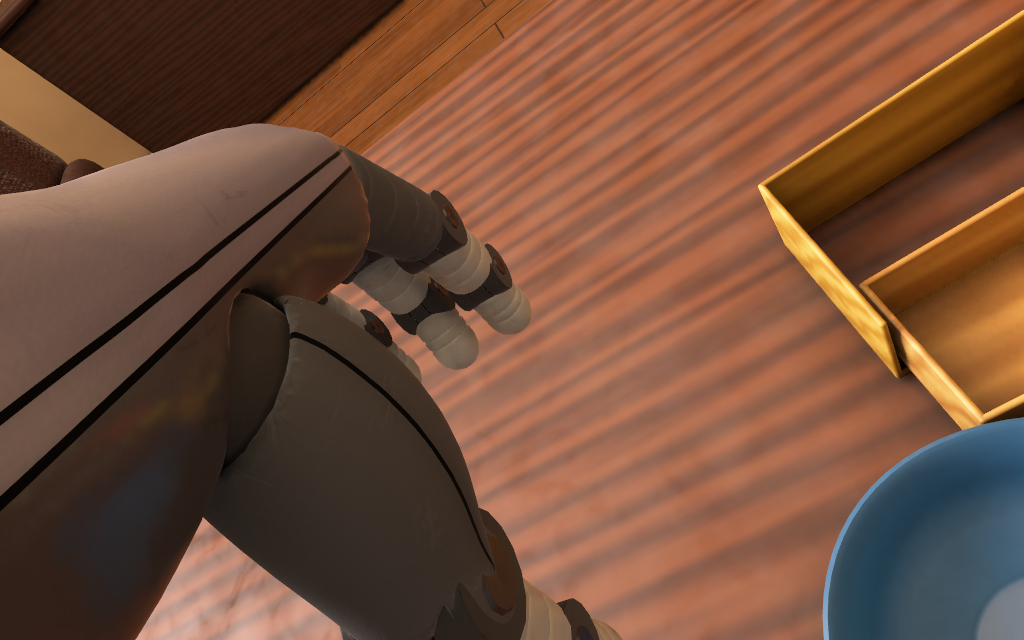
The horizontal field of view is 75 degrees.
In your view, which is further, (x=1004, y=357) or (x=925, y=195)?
(x=925, y=195)

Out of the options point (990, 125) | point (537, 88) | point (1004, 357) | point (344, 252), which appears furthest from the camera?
point (537, 88)

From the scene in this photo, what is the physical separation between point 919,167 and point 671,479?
20.9 centimetres

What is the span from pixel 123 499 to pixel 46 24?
312.6 cm

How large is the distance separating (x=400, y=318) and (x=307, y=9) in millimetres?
2859

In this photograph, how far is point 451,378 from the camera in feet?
1.539

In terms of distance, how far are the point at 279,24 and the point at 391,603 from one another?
2.996 metres

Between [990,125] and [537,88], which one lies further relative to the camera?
[537,88]

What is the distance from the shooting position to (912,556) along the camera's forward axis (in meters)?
0.260

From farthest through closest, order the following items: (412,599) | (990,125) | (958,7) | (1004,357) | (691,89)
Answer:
(691,89) > (958,7) > (990,125) > (1004,357) > (412,599)

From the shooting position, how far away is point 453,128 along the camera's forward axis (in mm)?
618

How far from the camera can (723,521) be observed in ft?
1.061

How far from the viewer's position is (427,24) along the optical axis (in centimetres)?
252.4

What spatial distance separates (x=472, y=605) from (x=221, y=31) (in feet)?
9.902

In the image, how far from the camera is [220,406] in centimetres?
6.6

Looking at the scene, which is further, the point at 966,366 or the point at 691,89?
the point at 691,89

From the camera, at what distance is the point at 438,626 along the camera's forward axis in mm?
90

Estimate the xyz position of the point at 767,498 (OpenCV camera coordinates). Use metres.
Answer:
(0.121, 0.084, 0.317)

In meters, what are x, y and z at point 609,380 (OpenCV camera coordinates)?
(0.058, 0.036, 0.397)

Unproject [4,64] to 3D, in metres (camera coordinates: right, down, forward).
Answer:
(-2.188, -1.102, 2.896)

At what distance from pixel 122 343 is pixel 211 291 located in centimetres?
1.4

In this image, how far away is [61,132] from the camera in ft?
10.367

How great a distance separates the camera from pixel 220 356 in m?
0.067
